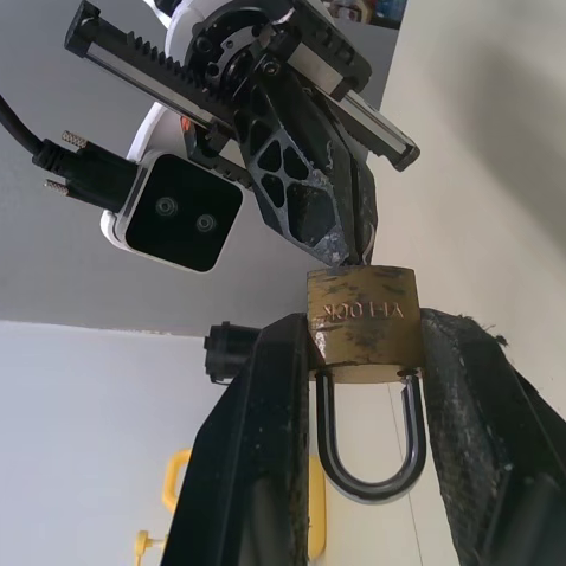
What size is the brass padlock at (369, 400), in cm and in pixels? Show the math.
Physical size ≈ 4.8 cm
Endpoints: (361, 265), (375, 501)
Apparent size = √((375 − 361)² + (501 − 265)²) = 236 px
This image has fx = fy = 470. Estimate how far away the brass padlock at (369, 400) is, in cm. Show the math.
Distance = focal length × physical size ÷ apparent size = 470 × 4.8 ÷ 236 = 9.6 cm
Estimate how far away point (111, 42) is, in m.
0.126
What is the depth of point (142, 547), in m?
0.625
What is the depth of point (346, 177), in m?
0.113
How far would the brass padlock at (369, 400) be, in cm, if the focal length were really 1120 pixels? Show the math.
Distance = focal length × physical size ÷ apparent size = 1120 × 4.8 ÷ 236 = 22.8 cm
